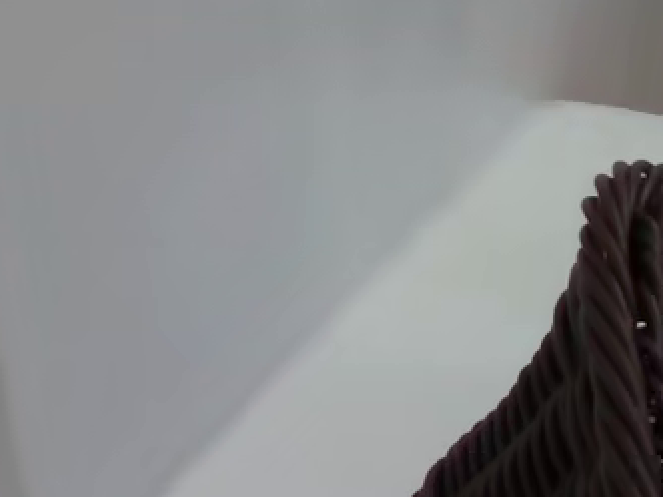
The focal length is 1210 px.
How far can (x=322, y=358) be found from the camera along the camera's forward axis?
0.703 m

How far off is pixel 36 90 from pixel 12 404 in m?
0.132

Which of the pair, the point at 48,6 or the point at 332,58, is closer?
the point at 48,6

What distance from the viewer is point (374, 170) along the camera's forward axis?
73.6 cm

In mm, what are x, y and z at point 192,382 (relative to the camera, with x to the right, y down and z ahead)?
(-71, 68, 626)

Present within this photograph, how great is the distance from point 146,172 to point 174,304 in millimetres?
77

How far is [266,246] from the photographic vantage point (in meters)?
0.654

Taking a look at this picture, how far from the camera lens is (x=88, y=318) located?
538mm

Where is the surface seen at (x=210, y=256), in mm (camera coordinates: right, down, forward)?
(-60, 4, 608)

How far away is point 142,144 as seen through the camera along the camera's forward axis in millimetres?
537

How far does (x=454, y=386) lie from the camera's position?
0.695 metres

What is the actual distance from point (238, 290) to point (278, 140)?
0.082m

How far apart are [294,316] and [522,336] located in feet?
0.457

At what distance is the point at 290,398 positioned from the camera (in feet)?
2.232

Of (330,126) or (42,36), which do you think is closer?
(42,36)

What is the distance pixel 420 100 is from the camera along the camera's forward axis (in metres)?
0.768

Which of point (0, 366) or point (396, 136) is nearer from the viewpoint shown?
point (0, 366)

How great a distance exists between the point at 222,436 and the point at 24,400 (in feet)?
0.526

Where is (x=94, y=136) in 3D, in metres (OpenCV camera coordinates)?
(-0.098, -0.047, 0.508)

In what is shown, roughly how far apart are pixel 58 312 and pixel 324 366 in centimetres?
21.3

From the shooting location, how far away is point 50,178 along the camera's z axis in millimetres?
492
